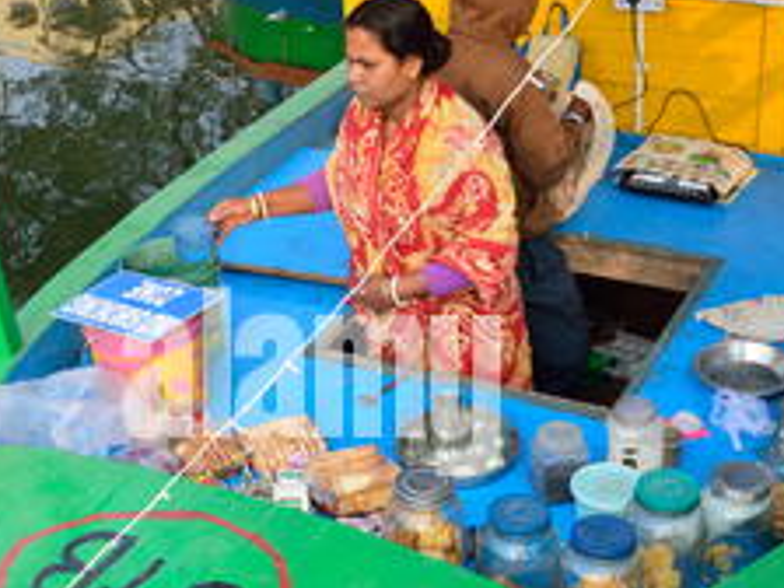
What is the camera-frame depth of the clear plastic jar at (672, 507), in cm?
311.3
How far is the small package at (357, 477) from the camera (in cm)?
344.5
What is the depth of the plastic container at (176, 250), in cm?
414.5
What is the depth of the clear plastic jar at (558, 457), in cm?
344.1
